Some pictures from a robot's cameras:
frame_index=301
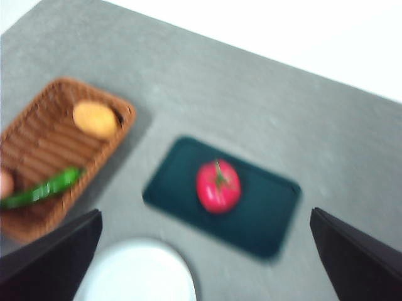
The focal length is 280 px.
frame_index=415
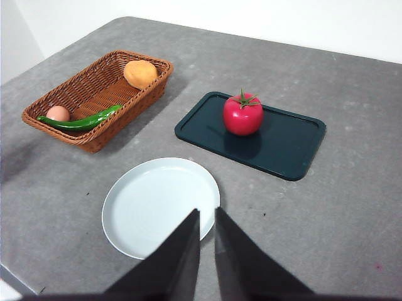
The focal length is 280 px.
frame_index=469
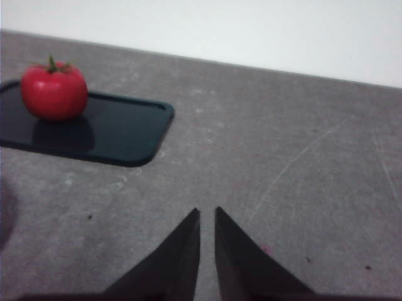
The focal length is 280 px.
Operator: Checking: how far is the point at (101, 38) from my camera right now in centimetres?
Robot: 69.1 cm
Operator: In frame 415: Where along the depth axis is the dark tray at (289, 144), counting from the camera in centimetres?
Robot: 52.4 cm
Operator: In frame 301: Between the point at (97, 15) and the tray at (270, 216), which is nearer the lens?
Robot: The tray at (270, 216)
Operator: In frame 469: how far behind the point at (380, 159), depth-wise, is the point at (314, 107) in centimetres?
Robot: 12.2 cm
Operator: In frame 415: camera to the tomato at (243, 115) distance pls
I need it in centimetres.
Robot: 50.3 cm
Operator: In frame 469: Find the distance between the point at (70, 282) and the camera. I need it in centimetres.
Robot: 20.6 cm
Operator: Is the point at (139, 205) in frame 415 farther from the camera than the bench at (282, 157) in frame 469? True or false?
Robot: True
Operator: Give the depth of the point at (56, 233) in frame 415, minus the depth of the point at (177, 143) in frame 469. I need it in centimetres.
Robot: 7.2 cm
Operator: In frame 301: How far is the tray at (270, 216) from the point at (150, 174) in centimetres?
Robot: 23.6 cm
